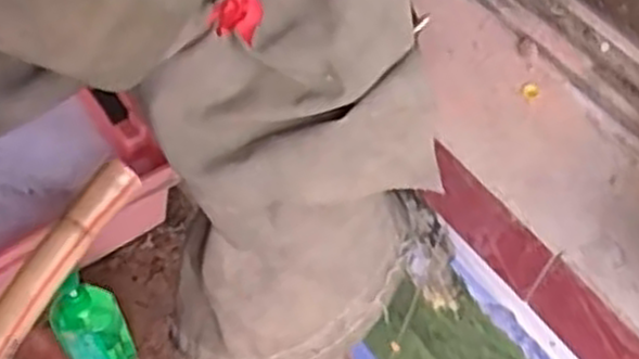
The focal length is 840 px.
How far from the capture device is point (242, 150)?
21.32 inches

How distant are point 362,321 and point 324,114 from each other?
21.7cm

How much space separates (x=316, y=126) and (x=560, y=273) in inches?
7.01

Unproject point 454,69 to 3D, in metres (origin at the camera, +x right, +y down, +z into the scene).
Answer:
(0.097, -0.080, 0.616)

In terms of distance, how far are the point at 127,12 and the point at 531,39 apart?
374mm

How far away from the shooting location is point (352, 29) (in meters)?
0.501

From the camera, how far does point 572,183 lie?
561mm

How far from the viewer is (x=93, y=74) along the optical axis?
341mm

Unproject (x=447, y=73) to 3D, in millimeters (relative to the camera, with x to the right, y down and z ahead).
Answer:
(92, -78, 614)

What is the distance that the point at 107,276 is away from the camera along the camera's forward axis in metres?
1.400

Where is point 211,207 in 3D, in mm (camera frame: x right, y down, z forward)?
(-72, 18, 556)

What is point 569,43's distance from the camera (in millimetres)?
600

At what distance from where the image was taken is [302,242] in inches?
24.75

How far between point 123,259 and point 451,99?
3.058 ft

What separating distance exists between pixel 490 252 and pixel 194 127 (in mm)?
221

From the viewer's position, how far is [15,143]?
1274 mm

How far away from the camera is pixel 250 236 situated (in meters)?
0.580
